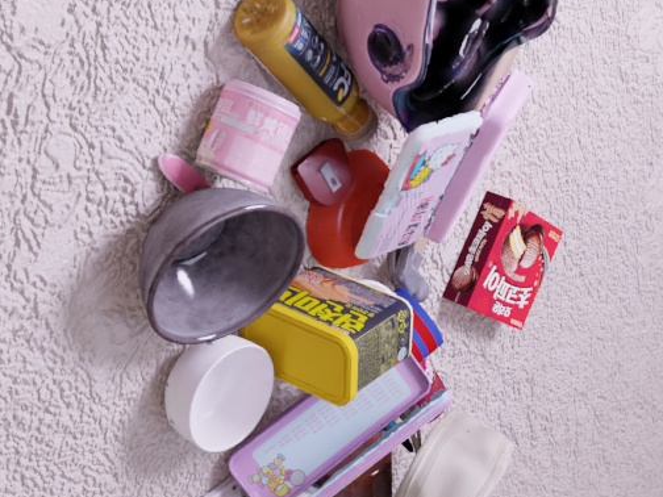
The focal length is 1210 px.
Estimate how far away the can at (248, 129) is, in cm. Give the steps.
Opposite edges: (264, 88), (227, 179)
Actual size ≈ 8.0 cm
Size in pixels = √((264 − 227)² + (179 − 88)²) = 98 px
Distance = focal length × actual size / size in pixels = 1210 × 8.0 / 98 = 98.8 cm
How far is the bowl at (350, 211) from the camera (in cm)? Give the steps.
Opposite edges: (359, 149), (329, 268)
Actual size ≈ 11.9 cm
Size in pixels = √((359 − 329)² + (268 − 149)²) = 123 px
Distance = focal length × actual size / size in pixels = 1210 × 11.9 / 123 = 117.1 cm
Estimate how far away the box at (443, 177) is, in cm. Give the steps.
Opposite edges: (524, 74), (356, 255)
Actual size ≈ 22.8 cm
Size in pixels = √((524 − 356)² + (255 − 74)²) = 247 px
Distance = focal length × actual size / size in pixels = 1210 × 22.8 / 247 = 111.7 cm
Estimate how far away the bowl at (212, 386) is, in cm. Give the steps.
Opposite edges: (219, 338), (219, 453)
Actual size ≈ 10.2 cm
Size in pixels = 453 − 338 = 115 px
Distance = focal length × actual size / size in pixels = 1210 × 10.2 / 115 = 107.3 cm
